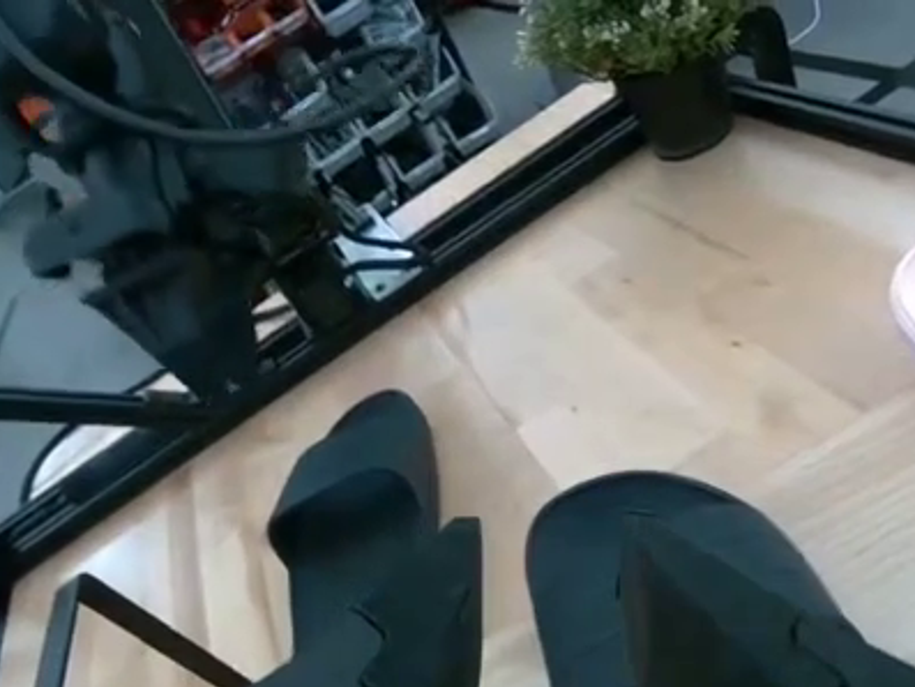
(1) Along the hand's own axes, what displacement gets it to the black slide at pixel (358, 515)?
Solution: left by 79 mm / down by 152 mm / forward by 296 mm
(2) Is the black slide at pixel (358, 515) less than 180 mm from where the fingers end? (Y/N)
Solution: N
